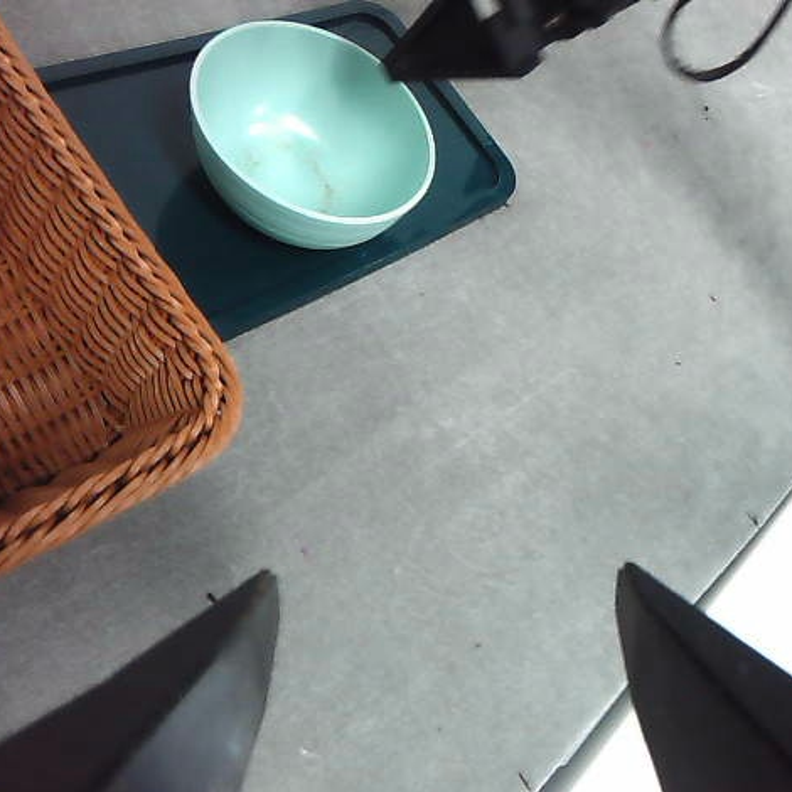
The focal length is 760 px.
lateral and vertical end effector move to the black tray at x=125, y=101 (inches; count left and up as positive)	(6.6, 3.1)
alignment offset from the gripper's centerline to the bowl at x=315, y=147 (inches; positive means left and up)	(3.0, 2.2)
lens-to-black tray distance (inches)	15.6
